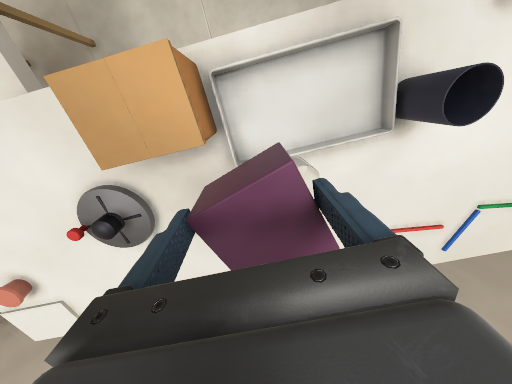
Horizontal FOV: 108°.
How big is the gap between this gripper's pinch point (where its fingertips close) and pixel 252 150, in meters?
0.27

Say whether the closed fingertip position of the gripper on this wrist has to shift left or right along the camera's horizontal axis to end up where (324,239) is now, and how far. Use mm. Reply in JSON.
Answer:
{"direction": "right", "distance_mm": 58}

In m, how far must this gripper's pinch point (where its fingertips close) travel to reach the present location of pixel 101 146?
0.27

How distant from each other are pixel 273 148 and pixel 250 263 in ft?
0.33

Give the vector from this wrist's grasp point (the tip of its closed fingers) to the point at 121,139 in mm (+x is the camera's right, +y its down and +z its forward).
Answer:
(-193, -87, 120)

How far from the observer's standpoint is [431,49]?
34.2 cm

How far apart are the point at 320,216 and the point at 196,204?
0.328 feet

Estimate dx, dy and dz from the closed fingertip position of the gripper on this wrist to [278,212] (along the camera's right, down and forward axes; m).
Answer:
(0.020, 0.005, -0.016)

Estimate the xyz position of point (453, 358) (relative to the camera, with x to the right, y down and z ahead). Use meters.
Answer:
(0.035, 0.030, 0.033)

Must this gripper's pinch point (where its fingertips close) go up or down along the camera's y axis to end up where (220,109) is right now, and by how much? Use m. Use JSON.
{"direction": "up", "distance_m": 0.160}

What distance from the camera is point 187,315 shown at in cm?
5.4

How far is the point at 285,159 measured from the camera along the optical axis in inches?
5.00

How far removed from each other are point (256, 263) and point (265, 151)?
10.0 centimetres

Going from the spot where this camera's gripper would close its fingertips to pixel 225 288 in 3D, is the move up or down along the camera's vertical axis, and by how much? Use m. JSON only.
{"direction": "down", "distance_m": 0.020}

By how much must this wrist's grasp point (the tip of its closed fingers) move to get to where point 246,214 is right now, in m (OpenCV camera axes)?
(-0.004, 0.006, -0.016)

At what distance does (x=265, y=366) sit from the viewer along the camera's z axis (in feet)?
0.13

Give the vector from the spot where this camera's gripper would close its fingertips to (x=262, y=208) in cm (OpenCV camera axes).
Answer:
(0.8, 0.2, -1.7)

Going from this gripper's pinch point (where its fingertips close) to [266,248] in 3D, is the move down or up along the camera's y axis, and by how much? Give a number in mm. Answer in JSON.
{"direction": "down", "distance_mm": 35}

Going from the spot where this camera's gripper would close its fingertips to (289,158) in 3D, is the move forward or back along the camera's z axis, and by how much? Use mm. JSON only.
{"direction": "back", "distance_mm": 27}

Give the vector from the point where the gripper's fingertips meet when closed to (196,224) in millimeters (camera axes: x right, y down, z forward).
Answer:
(-41, 14, -13)
